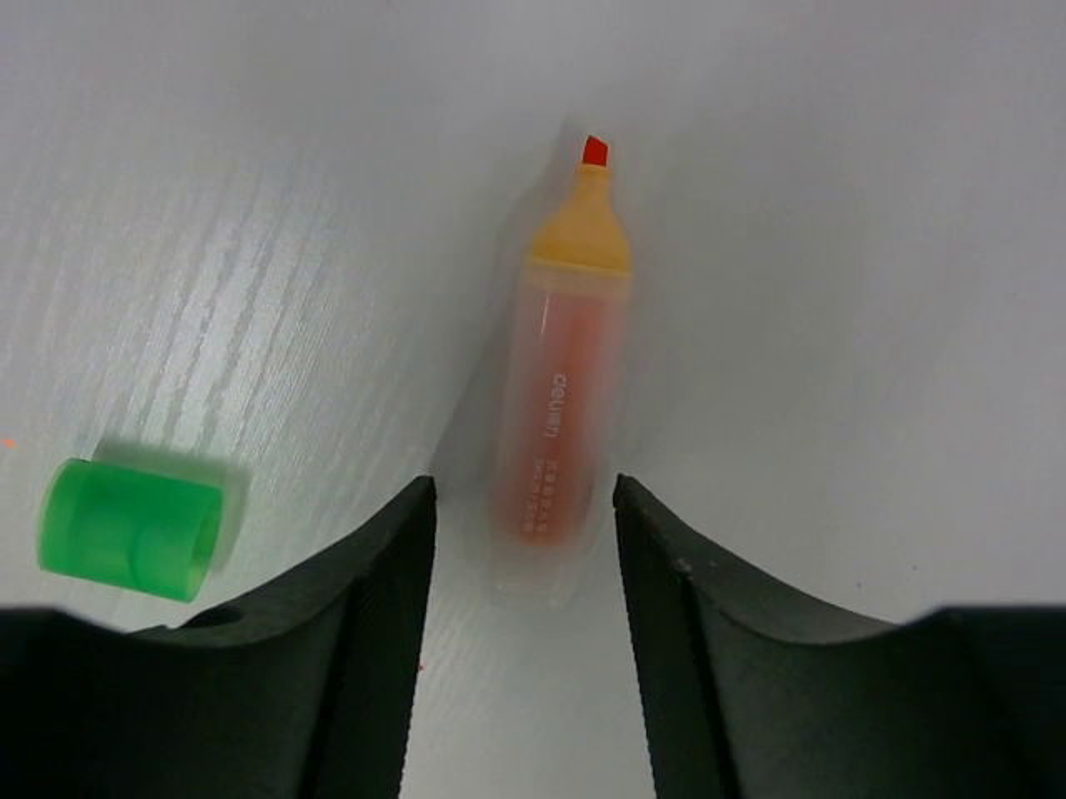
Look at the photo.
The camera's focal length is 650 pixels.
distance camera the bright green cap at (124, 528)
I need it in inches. 5.2 in.
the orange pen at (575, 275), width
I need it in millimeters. 24 mm.
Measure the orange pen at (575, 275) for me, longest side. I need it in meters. 0.090 m.
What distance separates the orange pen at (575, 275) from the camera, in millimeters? 137 mm.
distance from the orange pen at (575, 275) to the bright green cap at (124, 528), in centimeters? 10.7 cm.
